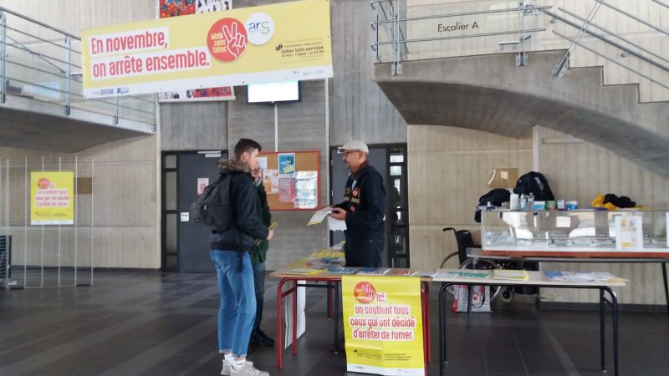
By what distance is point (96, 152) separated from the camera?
10008mm

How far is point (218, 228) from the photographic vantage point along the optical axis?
385cm

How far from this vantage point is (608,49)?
566 centimetres

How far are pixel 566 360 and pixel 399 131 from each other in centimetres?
495

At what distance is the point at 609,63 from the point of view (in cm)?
561

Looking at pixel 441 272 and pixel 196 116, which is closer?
pixel 441 272

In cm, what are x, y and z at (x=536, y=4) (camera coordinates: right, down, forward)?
(211, -192, 530)

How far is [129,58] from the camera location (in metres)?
5.45

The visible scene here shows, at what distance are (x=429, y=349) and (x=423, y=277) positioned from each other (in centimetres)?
95

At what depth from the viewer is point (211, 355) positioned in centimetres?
462

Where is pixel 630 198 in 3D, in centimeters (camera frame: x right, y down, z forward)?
(364, 13, 622)

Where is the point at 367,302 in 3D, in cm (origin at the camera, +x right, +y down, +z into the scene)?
(26, 89, 394)

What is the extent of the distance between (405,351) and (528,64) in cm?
309

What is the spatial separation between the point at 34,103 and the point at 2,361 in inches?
157

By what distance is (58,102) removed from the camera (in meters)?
7.57

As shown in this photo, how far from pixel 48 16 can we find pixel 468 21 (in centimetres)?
845

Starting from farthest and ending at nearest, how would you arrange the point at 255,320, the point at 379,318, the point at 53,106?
the point at 53,106 > the point at 255,320 > the point at 379,318

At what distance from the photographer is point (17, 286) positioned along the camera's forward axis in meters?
8.23

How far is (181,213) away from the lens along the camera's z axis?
963 cm

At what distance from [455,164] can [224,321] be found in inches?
202

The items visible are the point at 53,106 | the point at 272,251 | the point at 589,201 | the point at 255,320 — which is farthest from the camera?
the point at 272,251

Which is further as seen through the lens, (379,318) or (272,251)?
(272,251)
